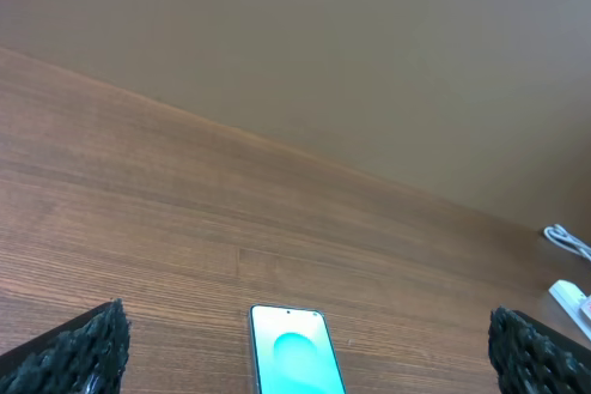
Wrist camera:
to point at the phone seen at (x=294, y=355) how must the gripper move in left right and up down
(Unit: centimetres) Leave out the unit. Positive means left and down. (1.7, 17.7)
Tool tip moves 20 centimeters along its heading. Still short of the phone seen at (x=294, y=355) afterwards? no
